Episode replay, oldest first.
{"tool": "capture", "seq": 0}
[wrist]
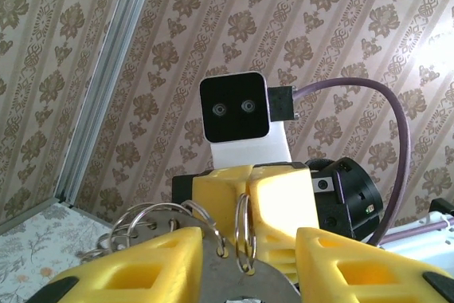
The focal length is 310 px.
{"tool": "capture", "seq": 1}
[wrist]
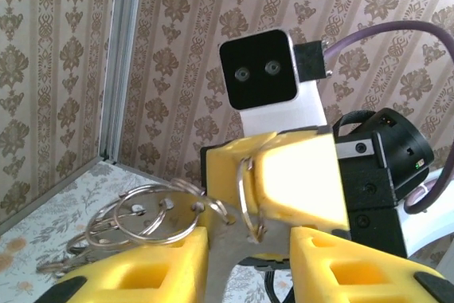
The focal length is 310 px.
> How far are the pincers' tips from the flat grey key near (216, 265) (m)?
About 0.017 m straight-line.
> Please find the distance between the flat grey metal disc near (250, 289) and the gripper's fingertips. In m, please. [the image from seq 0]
Close to 0.041 m.
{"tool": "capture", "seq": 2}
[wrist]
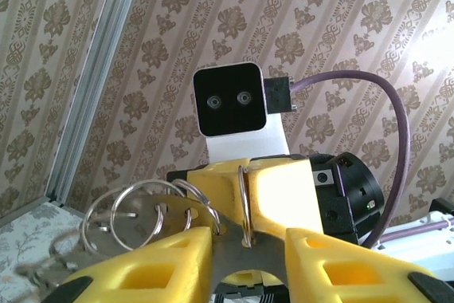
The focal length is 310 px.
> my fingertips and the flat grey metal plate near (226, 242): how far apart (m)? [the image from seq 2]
About 0.008 m.
